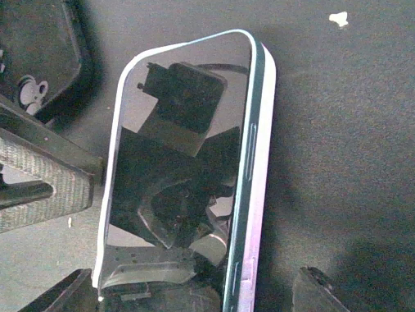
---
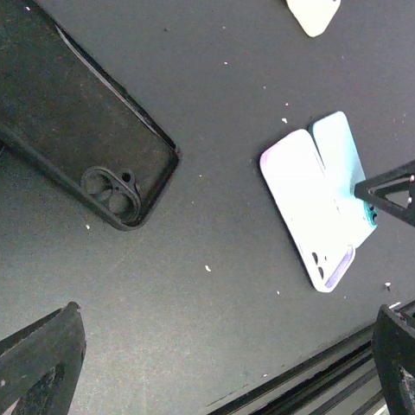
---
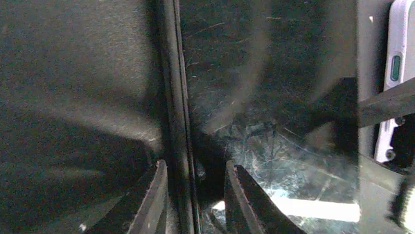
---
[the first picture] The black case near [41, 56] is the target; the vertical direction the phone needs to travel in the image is up.
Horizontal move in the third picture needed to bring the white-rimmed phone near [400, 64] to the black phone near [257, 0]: left.
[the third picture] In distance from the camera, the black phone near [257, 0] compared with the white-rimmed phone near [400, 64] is closer.
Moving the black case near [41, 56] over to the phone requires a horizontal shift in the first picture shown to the right.
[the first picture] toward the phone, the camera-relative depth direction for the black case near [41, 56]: closer
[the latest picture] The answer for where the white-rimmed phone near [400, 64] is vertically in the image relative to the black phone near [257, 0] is down.
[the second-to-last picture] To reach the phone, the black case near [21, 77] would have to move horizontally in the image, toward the right.
